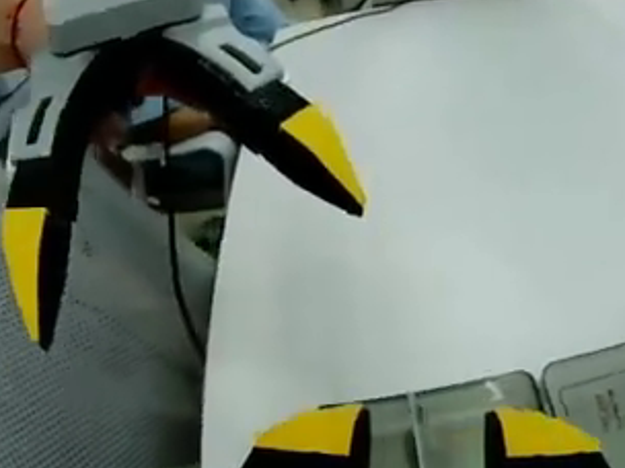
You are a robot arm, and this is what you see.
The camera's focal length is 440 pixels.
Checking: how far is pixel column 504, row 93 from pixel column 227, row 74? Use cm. 32.2 centimetres
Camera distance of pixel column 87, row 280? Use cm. 25.9 centimetres
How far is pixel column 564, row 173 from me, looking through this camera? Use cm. 30.1 centimetres
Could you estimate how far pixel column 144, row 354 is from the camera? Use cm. 27.6 centimetres
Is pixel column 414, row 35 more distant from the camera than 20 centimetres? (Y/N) Y
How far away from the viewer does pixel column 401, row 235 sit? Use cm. 31.0 centimetres
